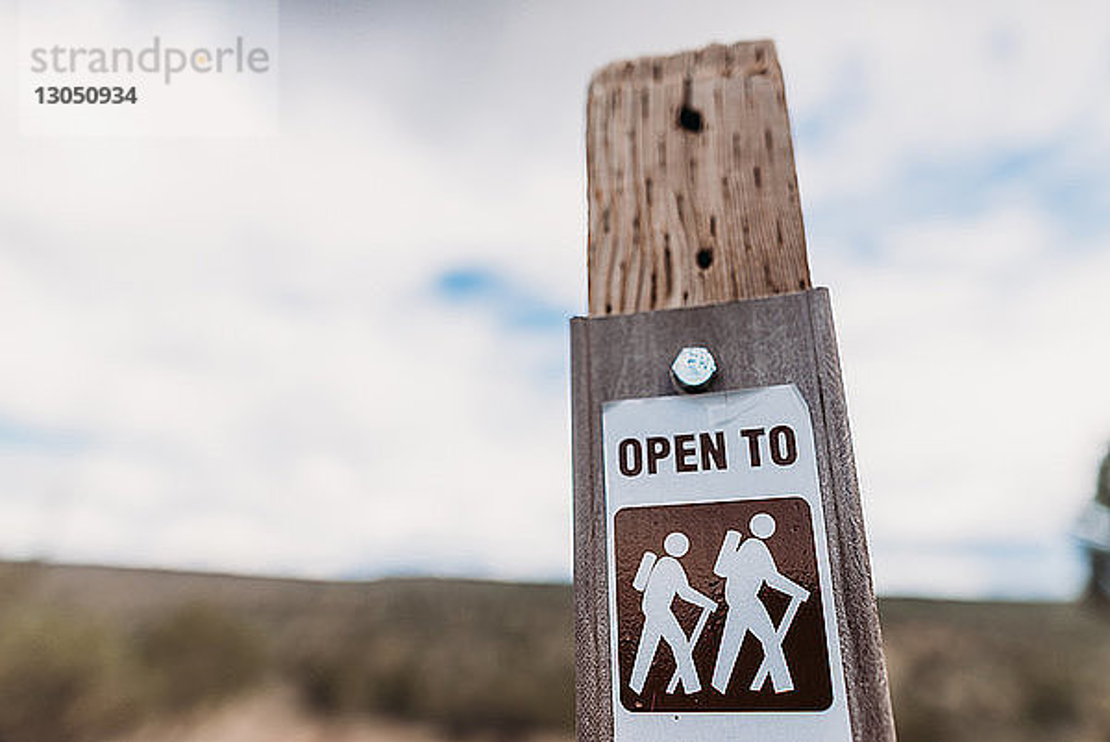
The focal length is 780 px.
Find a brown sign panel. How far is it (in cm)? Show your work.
Position in the image: (720, 607)
Endpoints: (641, 507), (809, 711)
Size in the image = √((809 − 641)² + (711 − 507)²) = 264 px
True size ≈ 9.5 cm
Distance from the camera = focal length × true size / size in the image = 780 × 9.5 / 264 = 28.1 cm
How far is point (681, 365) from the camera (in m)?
0.306
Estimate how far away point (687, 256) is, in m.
0.339
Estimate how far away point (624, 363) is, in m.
0.318
